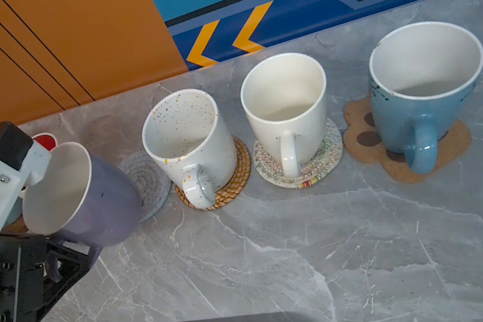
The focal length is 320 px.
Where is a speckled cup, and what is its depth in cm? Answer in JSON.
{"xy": [189, 136], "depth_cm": 42.3}
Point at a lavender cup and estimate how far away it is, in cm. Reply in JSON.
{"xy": [95, 200], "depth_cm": 29.4}
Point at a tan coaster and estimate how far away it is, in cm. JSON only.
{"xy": [236, 180], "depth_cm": 40.0}
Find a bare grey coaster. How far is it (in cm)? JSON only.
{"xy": [153, 180], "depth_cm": 44.7}
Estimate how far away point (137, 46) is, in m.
0.53
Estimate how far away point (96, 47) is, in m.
0.54
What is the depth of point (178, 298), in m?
0.36
